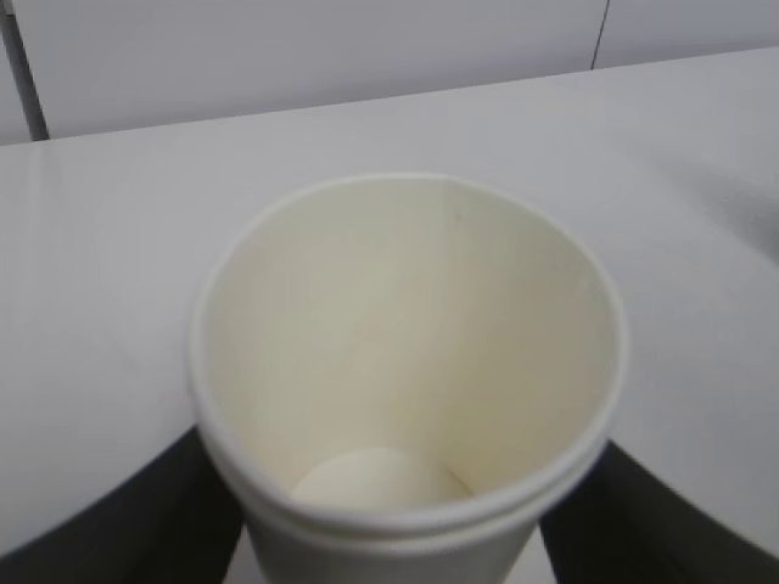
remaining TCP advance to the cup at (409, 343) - 0.02 metres
